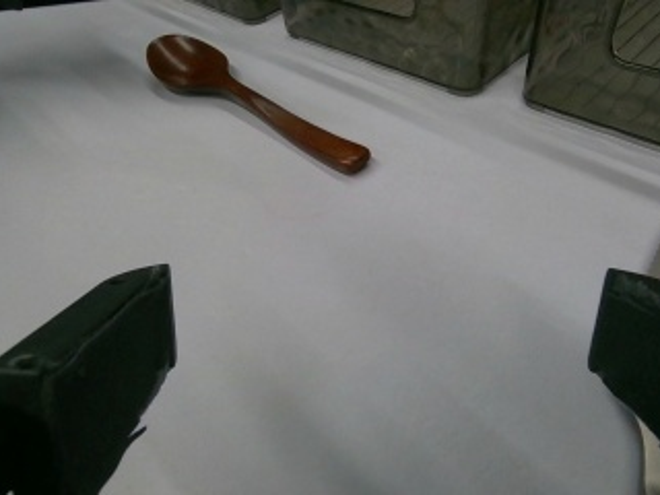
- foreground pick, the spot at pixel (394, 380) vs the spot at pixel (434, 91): the spot at pixel (394, 380)
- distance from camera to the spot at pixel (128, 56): 31.9 centimetres
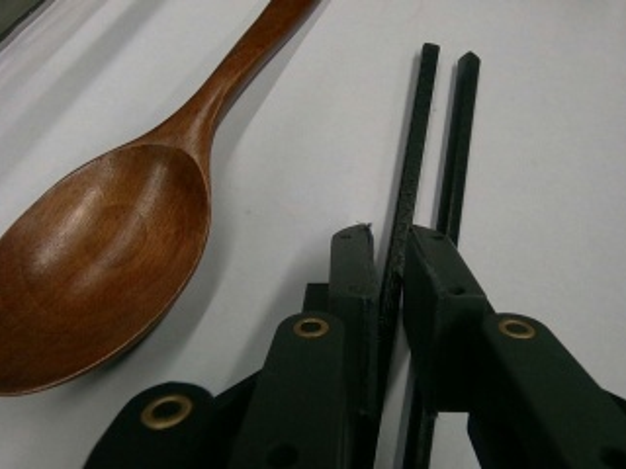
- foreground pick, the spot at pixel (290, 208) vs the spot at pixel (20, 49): the spot at pixel (290, 208)
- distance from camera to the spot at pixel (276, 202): 12.5 centimetres
